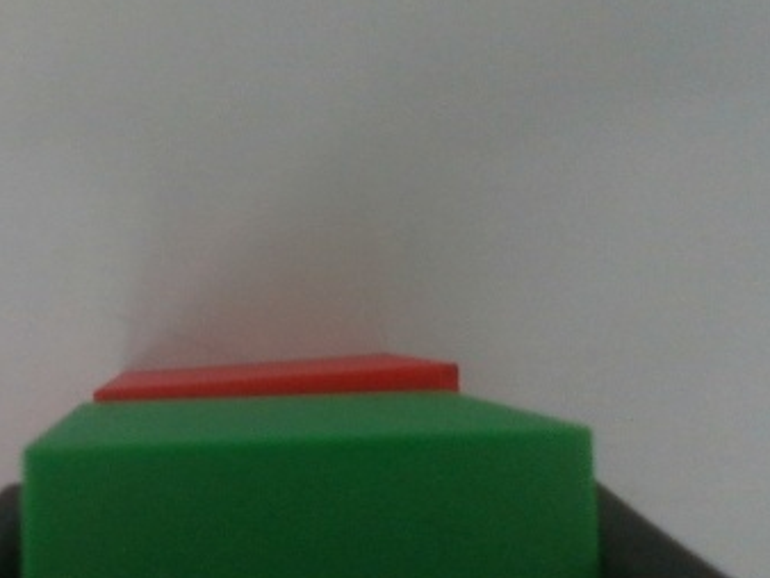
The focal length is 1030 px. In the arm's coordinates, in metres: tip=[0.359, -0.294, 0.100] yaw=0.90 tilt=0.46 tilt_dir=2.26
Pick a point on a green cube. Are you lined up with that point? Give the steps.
Green cube: pixel (310, 563)
Going straight down, the gripper lands at: (312, 544)
Error right in the picture ~ -0.003 m
Error up in the picture ~ 0.003 m
Picture right, in the arm's axes = (cos(yaw), sin(yaw)) = (cos(0.90), sin(0.90)) = (0.622, 0.783)
Picture up, in the arm's axes = (-sin(yaw), cos(yaw)) = (-0.783, 0.622)
Move = error right * picture right + error up * picture up = -0.003 * (0.622, 0.783) + 0.003 * (-0.783, 0.622) = (-0.004, 0.000) m
Target = tip + move = (0.359, -0.294) + (-0.004, 0.000) = (0.355, -0.294) m
Length of the move = sqrt((-0.004)**2 + 0.000**2) = 0.004 m
Lined up (within 0.02 m)? 0.004 < 0.02, so yes
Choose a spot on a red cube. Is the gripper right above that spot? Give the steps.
Red cube: pixel (281, 376)
Going straight down, the gripper lands at: (312, 544)
Error right in the picture ~ 0.004 m
Error up in the picture ~ 0.018 m
Picture right, in the arm's axes = (cos(yaw), sin(yaw)) = (cos(0.90), sin(0.90)) = (0.622, 0.783)
Picture up, in the arm's axes = (-sin(yaw), cos(yaw)) = (-0.783, 0.622)
Move = error right * picture right + error up * picture up = 0.004 * (0.622, 0.783) + 0.018 * (-0.783, 0.622) = (-0.012, 0.014) m
Target = tip + move = (0.359, -0.294) + (-0.012, 0.014) = (0.347, -0.280) m
Length of the move = sqrt((-0.012)**2 + 0.014**2) = 0.018 m
Lined up (within 0.02 m)? 0.018 < 0.02, so yes
